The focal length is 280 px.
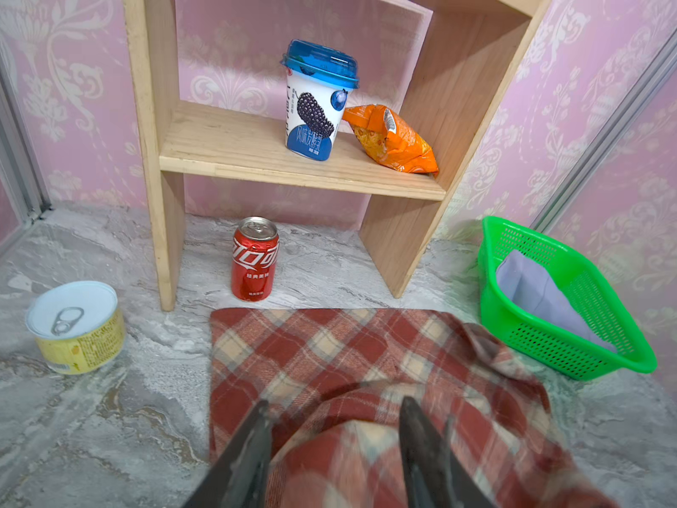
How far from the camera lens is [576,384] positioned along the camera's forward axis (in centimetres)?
50.5

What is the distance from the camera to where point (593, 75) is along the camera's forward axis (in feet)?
2.053

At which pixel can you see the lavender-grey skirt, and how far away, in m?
(540,294), 0.530 m

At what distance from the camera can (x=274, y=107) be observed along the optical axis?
0.523 meters

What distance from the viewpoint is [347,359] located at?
421 mm

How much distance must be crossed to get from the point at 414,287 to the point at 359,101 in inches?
14.32

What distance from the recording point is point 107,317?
0.308 meters

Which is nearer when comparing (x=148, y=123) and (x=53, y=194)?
(x=148, y=123)

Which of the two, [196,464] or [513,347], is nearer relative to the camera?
[196,464]

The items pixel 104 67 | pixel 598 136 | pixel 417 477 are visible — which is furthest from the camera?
pixel 598 136

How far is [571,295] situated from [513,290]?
0.253m

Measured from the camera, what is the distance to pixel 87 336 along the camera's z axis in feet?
0.968

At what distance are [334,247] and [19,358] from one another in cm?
48.1

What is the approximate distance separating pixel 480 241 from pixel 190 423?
814mm

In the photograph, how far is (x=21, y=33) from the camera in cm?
39.7

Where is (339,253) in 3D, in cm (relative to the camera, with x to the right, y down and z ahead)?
(0.2, -0.1, 61.5)

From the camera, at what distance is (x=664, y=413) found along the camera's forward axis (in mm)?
507

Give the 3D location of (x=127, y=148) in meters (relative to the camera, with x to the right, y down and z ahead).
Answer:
(-0.381, -0.179, 0.510)

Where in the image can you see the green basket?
(549, 348)
